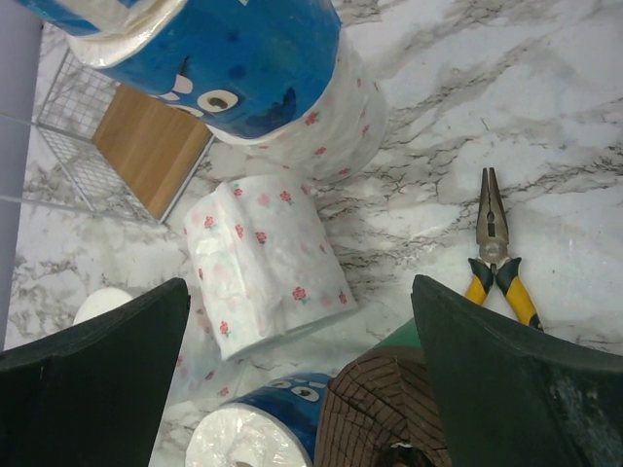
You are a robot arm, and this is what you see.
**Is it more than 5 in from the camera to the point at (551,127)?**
yes

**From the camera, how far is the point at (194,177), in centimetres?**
The point at (194,177) sits about 44.1 cm away.

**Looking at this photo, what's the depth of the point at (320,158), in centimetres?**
29.4 cm from the camera.

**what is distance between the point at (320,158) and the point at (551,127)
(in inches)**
It comes to 6.6 in.

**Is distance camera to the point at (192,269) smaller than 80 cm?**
yes

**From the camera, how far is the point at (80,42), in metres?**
I'd say 0.169 m.

